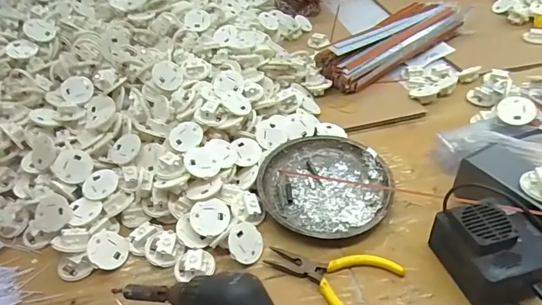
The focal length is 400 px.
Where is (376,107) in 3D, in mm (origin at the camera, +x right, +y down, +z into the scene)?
(148, -63, 561)

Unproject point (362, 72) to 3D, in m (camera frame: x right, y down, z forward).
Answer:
(0.133, -0.117, 0.579)

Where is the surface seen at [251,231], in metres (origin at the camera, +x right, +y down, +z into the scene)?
(-0.020, 0.079, 0.396)

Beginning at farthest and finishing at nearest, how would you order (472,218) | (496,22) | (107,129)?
1. (496,22)
2. (107,129)
3. (472,218)

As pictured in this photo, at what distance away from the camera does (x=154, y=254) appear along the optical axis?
1.287ft

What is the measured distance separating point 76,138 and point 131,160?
0.092 metres

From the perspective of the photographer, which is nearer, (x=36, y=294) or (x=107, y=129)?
(x=36, y=294)

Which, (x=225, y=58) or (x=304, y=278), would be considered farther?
(x=225, y=58)

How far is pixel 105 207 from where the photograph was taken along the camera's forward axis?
0.428m

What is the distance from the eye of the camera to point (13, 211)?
1.421ft

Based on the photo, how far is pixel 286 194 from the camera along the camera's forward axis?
0.444 m

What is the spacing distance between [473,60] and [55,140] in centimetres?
62.5

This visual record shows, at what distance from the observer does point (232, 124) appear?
46.7 centimetres

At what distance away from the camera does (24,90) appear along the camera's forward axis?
0.499 meters

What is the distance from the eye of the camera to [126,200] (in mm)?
439

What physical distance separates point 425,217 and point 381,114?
181 millimetres

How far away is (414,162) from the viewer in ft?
1.570

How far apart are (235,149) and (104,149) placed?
15.6cm

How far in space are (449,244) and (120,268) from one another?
31.0 centimetres

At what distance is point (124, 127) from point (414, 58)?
0.459 meters

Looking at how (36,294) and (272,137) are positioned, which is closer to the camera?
(36,294)

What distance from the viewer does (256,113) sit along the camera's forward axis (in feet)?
1.662

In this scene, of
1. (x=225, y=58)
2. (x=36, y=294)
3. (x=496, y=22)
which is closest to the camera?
(x=36, y=294)
